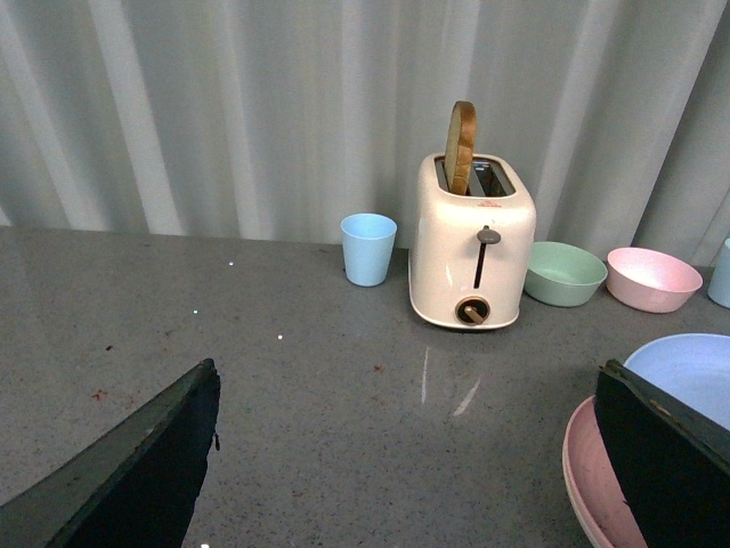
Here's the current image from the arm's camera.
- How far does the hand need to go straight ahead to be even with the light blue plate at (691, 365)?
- 24.8 centimetres.
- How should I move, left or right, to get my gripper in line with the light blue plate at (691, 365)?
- Right.
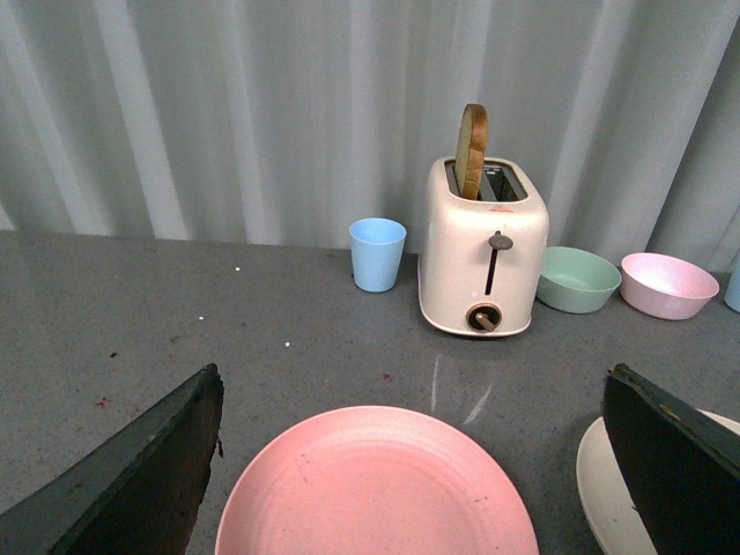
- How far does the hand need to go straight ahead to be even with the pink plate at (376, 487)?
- 17.2 centimetres.
